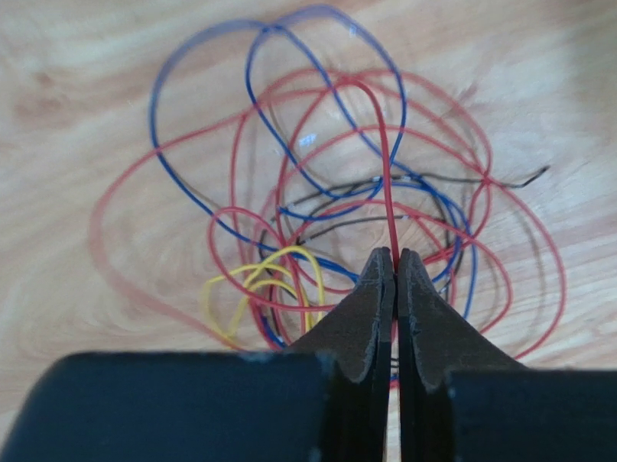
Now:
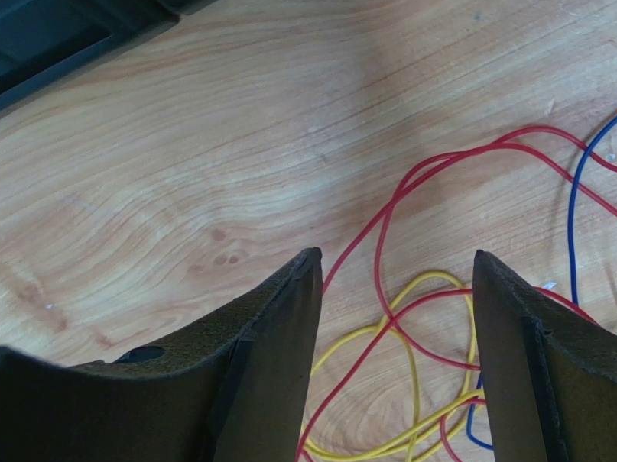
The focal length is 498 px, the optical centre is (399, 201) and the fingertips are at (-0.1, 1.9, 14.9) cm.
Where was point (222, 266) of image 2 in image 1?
[45, 109]
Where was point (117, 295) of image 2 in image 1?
out of view
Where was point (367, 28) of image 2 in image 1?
out of view
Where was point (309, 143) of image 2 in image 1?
[126, 4]
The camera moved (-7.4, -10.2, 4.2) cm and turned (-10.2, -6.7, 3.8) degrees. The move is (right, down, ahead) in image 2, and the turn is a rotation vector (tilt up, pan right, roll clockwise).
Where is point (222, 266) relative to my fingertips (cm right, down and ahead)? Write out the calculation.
Same point in image 1: (45, 109)
Lens distortion: small
Without the rotation = (45, 109) rotated by (10.2, 6.7, -3.8) degrees = (105, 45)
Shift in y = 45 - 266 = -221 px
Pixels from centre = 45 - 201 = -156 px
Depth = (focal length * move down - pixels from centre * move ahead) / shift = (498 * (-10.2) - (-156) * 4.2) / (-221) = (-5079.6 - (-655.2)) / (-221) = -4424.4 / (-221) = 20.0 cm
Right of the camera = (x - centre x) * depth / focal length = (222 - 399) * 20.0 / 498 = -7.1 cm
Down from the camera = (y - centre y) * depth / focal length = (266 - 201) * 20.0 / 498 = 2.6 cm
Offset = (right, down, depth) - fingertips = (-7.1, 2.6, 20.0) - (-0.1, 1.9, 14.9) = (-7.0, 0.7, 5.1) cm
If I closed now, would that point be between the fingertips? no
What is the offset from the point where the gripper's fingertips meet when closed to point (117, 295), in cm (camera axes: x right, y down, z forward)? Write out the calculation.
Same point in image 1: out of view, so can't triangulate
Estimated depth ~ 20.5 cm
Right of the camera = (x - centre x) * depth / focal length = (117 - 399) * 20.5 / 498 = -11.6 cm
Down from the camera = (y - centre y) * depth / focal length = (295 - 201) * 20.5 / 498 = 3.9 cm
Offset = (right, down, depth) - fingertips = (-11.6, 3.9, 20.5) - (-0.1, 1.9, 14.9) = (-11.5, 2.0, 5.6) cm
If I closed now, would that point be between the fingertips? no
